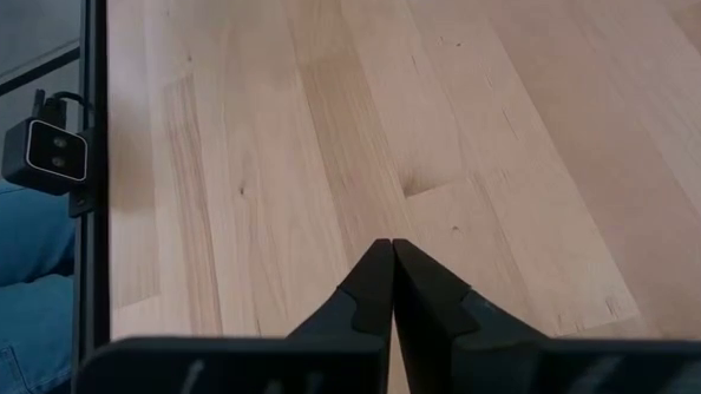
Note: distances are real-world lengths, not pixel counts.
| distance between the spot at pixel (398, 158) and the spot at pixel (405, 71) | 6.7 centimeters |
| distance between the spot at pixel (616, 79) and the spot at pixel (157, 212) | 33.1 centimeters |
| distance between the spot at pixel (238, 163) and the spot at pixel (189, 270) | 8.6 centimeters |
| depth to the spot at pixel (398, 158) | 25.2 centimeters |
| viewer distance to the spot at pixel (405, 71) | 27.1 centimeters |
